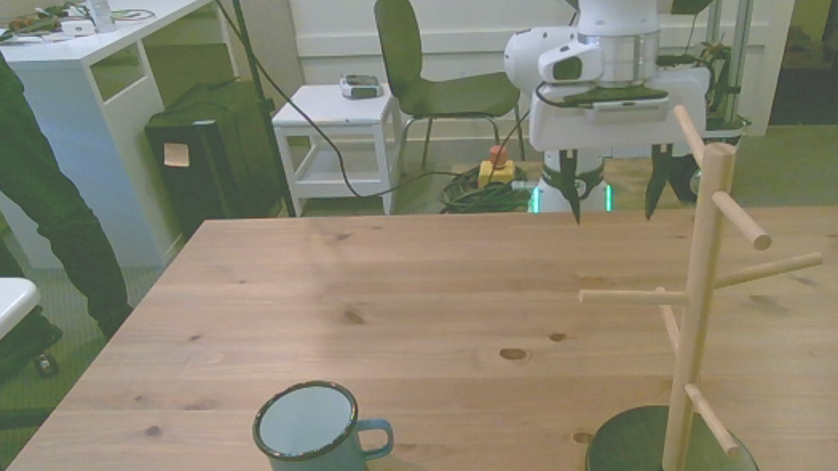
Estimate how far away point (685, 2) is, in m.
0.693
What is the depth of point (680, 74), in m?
0.675
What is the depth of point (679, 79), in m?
0.671
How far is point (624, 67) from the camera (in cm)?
64.0
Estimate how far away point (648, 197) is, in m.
0.744
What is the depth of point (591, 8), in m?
0.635
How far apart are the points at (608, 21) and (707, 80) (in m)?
0.142
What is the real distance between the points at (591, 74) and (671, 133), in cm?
12.2
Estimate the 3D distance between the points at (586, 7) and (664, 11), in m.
0.128
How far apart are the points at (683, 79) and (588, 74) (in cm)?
10.9
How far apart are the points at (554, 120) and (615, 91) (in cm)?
7.3
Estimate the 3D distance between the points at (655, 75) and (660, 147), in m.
0.089
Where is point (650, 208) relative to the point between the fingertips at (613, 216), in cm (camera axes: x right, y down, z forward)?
4.1, -0.8, -1.8
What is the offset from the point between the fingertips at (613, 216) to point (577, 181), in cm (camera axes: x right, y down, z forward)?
-5.1, -4.0, -3.3
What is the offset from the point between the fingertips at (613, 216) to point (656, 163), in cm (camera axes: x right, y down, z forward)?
4.1, -5.9, -4.5
